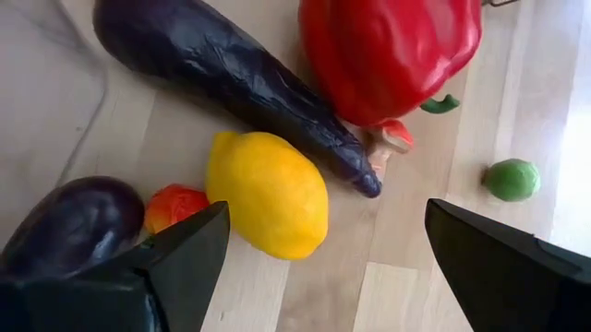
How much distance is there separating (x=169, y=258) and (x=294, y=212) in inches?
2.78

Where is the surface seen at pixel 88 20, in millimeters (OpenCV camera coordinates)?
(-109, -77, 157)

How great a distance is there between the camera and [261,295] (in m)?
0.172

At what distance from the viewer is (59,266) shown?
0.120 m

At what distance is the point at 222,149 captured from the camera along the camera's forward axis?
0.454 ft

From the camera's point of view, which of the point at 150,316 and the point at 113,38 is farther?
the point at 113,38

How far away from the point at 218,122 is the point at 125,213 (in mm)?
68

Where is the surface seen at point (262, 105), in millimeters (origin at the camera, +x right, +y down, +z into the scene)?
(-15, -29, 144)

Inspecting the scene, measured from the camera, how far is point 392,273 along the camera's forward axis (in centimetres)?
19.2

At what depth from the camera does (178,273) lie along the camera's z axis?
72 mm

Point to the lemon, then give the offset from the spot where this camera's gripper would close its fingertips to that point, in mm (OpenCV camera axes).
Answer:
[268, 193], offset (-22, -7, 20)

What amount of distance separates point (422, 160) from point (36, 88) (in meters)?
0.224

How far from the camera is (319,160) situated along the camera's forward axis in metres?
0.163

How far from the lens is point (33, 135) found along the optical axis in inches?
5.91

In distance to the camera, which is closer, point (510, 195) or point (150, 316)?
point (150, 316)

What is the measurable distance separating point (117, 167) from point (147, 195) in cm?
2.1

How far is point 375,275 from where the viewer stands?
18.9 cm

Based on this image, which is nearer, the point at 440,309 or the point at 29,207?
the point at 29,207
